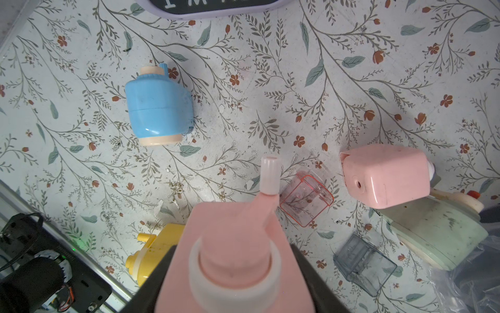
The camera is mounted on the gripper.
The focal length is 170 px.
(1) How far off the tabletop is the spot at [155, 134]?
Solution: 3.2 inches
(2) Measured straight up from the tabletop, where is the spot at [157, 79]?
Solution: 3.1 inches
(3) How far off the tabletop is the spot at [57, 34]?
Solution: 0.0 inches
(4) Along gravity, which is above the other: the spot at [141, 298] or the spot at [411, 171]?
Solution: The spot at [141, 298]
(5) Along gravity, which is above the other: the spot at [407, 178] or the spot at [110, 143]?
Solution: The spot at [407, 178]
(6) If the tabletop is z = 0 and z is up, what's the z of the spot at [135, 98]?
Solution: 3.3 inches
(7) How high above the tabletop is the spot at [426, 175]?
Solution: 3.1 inches
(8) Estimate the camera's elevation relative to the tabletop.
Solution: 10.4 inches
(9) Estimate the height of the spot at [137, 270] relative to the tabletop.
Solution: 3.2 inches
